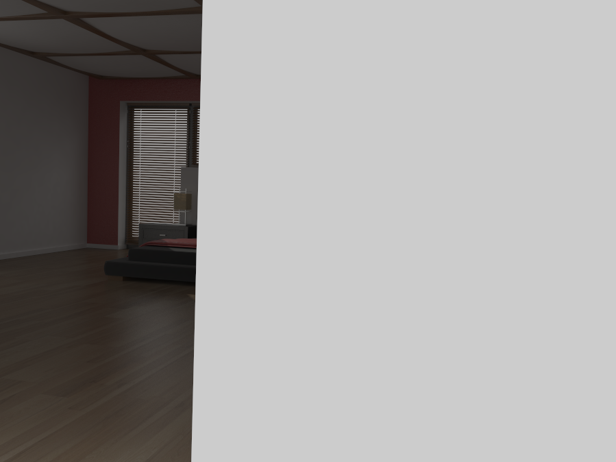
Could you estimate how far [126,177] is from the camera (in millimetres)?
8800

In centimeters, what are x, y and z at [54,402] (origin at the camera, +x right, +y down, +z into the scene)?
(-108, 73, 256)

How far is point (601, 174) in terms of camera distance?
1273 millimetres

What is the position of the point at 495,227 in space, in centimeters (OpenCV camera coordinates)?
(41, -1, 133)

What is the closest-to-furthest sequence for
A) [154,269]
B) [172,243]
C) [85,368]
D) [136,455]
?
[136,455] < [85,368] < [154,269] < [172,243]

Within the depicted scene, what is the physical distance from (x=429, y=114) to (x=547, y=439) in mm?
755

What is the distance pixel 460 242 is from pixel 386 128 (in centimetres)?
30

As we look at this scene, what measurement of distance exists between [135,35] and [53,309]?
9.01 ft

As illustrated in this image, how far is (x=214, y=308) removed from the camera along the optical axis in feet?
4.89

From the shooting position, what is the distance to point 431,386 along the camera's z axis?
1.38 meters

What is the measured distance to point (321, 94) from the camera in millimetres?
1399

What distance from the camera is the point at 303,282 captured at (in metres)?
1.43

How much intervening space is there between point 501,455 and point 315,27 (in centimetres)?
105

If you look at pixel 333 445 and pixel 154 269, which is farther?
pixel 154 269

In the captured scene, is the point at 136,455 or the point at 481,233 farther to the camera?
the point at 136,455

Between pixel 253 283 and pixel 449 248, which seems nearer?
pixel 449 248

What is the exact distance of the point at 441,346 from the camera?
137 centimetres

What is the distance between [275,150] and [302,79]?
18 centimetres

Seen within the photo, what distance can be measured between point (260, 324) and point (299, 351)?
114mm

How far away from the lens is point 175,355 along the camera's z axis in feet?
11.0

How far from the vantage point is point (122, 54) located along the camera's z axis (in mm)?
6697

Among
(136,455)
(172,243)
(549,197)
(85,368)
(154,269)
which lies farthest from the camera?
(172,243)

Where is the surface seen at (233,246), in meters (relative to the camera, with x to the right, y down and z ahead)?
(-0.18, 0.04, 1.47)
